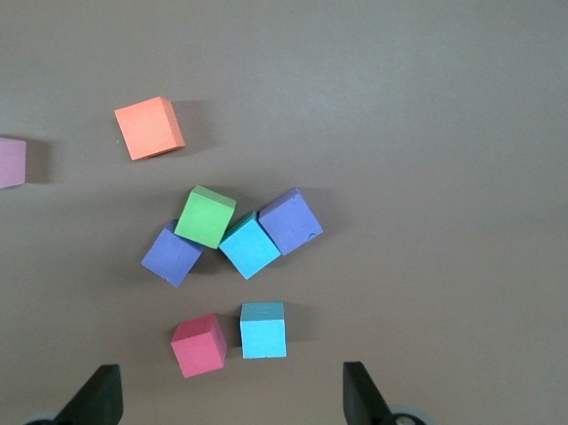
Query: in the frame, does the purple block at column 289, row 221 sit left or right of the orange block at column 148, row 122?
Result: Right
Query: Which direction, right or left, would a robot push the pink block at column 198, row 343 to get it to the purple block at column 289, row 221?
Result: Right
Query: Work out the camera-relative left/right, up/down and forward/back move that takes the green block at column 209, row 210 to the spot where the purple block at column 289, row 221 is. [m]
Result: Right: 0.102 metres / down: 0.015 metres / forward: 0.003 metres
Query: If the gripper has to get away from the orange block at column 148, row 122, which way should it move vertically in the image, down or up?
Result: Down
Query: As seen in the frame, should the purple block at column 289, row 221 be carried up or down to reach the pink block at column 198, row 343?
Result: Down
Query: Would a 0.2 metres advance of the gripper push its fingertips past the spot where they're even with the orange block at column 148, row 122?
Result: No
